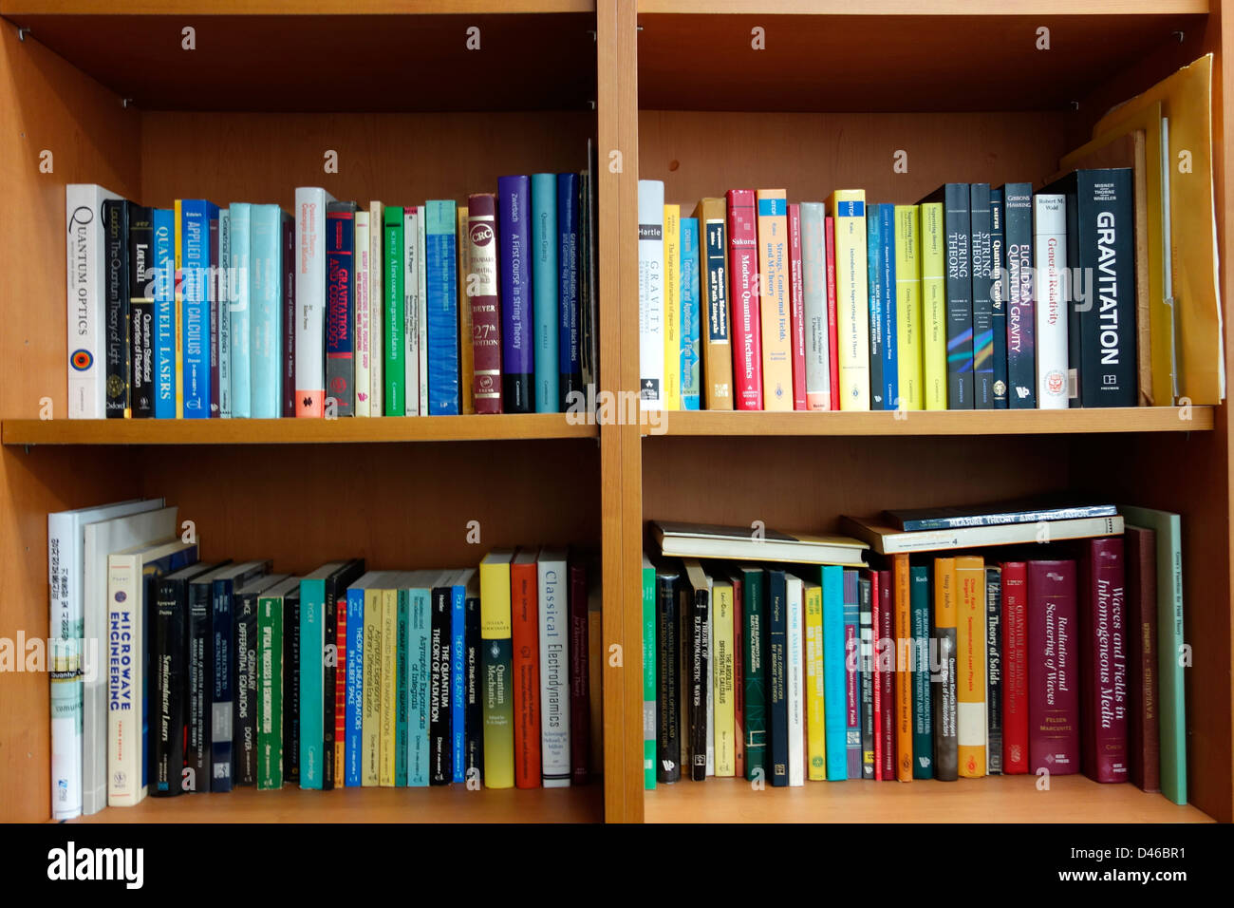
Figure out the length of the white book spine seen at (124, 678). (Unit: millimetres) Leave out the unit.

254

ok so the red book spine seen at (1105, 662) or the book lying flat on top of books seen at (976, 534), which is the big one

book lying flat on top of books

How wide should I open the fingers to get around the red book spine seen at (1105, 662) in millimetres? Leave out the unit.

44

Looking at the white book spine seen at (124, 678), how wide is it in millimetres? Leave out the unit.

35

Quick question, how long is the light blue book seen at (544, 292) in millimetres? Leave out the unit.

235

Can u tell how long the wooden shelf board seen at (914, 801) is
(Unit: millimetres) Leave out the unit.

566

